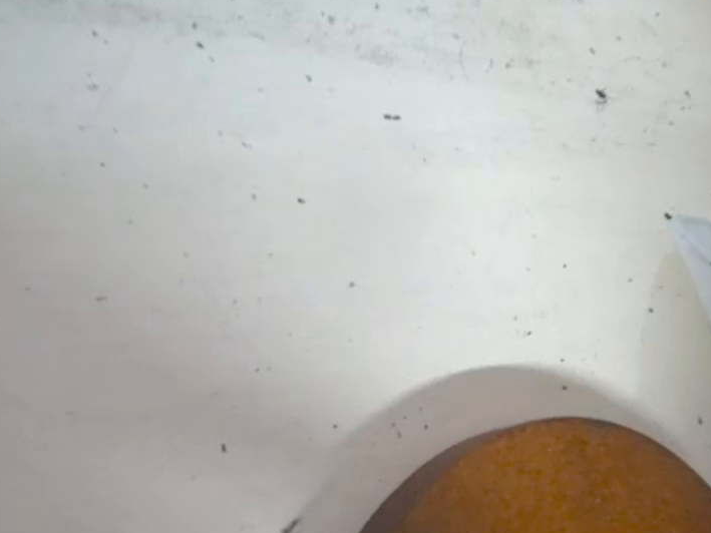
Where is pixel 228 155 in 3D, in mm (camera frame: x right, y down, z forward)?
(-22, -17, 123)

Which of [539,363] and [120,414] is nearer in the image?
[120,414]

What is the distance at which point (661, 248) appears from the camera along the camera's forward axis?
0.542ft

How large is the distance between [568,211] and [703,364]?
0.167 feet

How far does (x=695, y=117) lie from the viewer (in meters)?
0.188

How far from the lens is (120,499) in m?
0.098

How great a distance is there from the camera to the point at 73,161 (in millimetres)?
112

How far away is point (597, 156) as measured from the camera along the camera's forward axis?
0.165 metres

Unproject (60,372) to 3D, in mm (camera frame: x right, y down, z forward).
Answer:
(-42, 15, 101)

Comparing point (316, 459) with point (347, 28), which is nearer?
point (316, 459)

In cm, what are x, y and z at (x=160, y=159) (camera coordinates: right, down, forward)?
(-3.2, -1.6, 11.8)

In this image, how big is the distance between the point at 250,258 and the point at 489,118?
6.6 cm

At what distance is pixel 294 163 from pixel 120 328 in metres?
0.042

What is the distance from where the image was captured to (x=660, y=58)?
7.42 inches

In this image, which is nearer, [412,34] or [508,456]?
[508,456]

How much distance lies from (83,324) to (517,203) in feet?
0.298

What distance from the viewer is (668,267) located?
164 mm

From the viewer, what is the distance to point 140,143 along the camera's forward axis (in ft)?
0.384

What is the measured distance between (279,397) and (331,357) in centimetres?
1.2

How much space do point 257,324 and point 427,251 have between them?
0.126ft

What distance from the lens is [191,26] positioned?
0.128 metres
